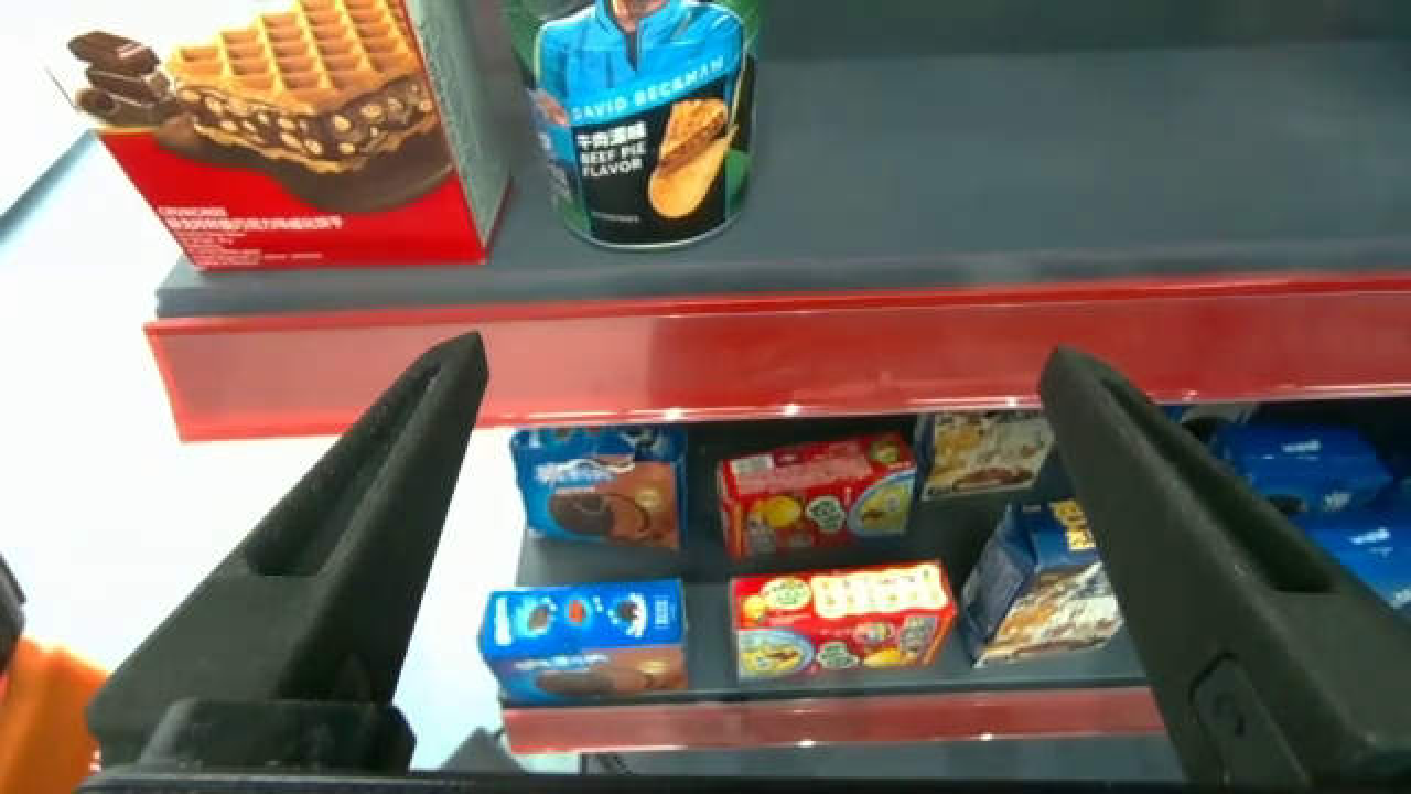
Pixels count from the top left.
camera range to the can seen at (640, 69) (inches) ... 8
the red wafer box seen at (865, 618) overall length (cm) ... 15
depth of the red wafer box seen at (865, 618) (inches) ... 19
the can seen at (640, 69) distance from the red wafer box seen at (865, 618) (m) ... 0.39
